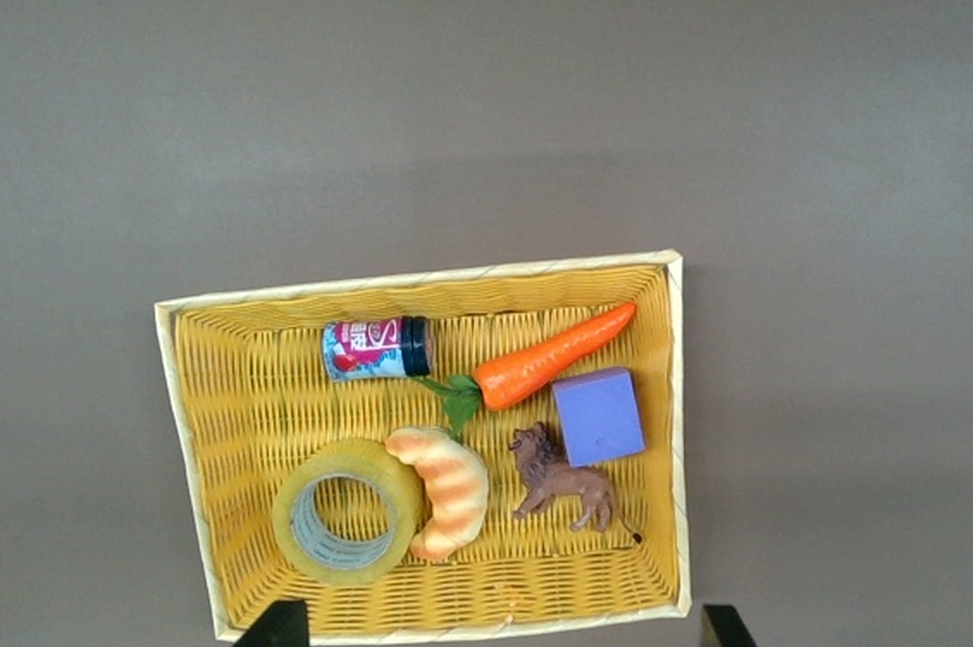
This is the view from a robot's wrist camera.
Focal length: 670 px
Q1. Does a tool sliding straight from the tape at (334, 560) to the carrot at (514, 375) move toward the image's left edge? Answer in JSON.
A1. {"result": "no"}

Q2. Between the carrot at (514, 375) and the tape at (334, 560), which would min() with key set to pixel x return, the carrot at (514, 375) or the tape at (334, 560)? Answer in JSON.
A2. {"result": "the tape"}

